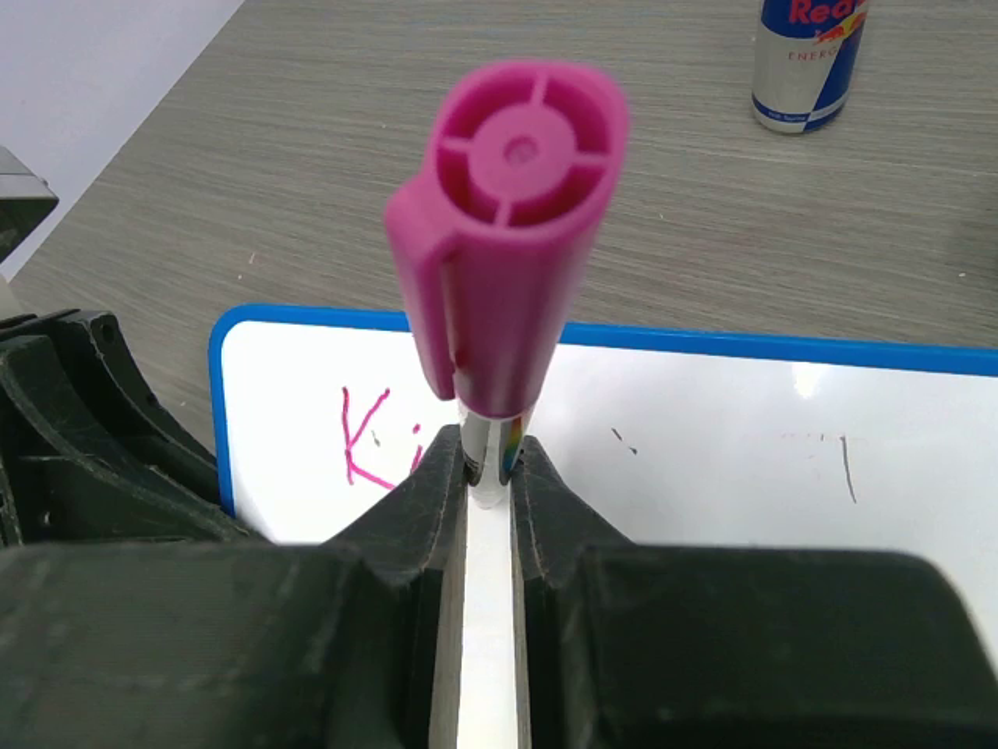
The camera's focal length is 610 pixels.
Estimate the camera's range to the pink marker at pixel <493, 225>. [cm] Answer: 4.6
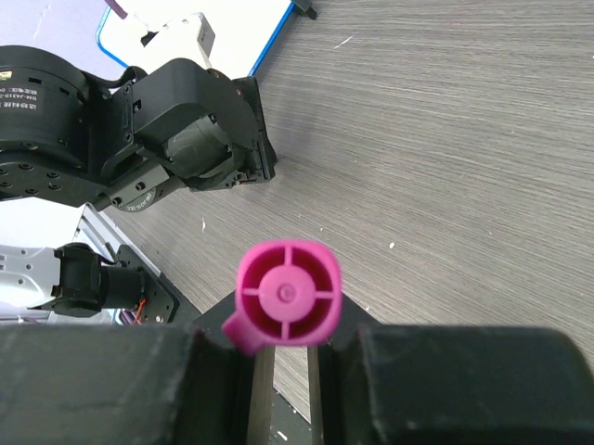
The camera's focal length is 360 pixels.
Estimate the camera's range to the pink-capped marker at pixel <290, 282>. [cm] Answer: 6.4
